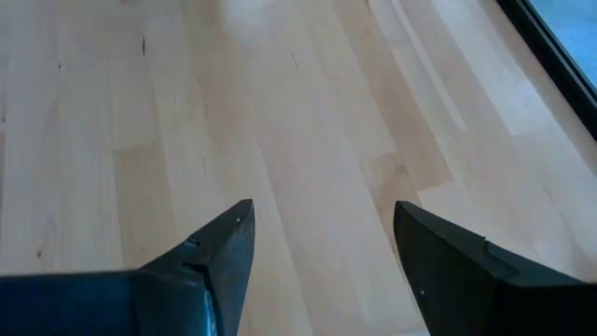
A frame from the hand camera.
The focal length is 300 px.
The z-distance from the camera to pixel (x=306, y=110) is 33 centimeters.
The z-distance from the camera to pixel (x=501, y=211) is 31 centimeters.
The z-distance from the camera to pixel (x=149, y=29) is 36 centimeters.
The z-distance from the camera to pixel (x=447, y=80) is 37 centimeters.
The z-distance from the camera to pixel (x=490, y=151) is 33 centimeters.
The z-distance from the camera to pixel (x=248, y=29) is 37 centimeters.
